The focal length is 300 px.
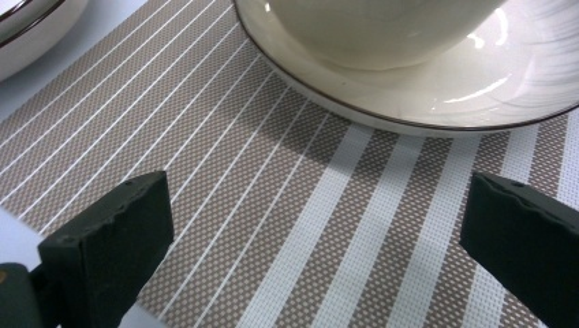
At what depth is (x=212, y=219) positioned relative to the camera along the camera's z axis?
122mm

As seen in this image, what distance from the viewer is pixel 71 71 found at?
16.1 cm

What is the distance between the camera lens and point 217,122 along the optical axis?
0.14 meters

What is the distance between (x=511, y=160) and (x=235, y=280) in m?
0.13

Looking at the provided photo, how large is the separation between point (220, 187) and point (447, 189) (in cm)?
9.7

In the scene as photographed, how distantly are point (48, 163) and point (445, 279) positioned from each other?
0.17 metres

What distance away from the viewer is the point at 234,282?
11.0cm

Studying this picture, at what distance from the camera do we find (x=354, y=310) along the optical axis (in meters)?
0.10

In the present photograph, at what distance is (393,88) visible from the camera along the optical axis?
14.1cm

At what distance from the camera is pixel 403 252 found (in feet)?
0.37

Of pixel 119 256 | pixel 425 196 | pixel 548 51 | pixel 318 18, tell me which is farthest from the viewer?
pixel 548 51

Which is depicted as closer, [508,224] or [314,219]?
[508,224]

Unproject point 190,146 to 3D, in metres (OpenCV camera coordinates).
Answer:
(-0.045, -0.008, 0.138)

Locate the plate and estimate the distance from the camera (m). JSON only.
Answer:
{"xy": [439, 96], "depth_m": 0.139}

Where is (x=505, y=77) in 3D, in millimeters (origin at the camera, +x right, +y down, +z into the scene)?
(105, -42, 143)

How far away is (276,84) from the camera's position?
0.506ft

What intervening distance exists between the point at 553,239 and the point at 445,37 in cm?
7.6

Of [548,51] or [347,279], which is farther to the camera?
[548,51]

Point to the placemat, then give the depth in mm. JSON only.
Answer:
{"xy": [287, 226], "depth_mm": 119}
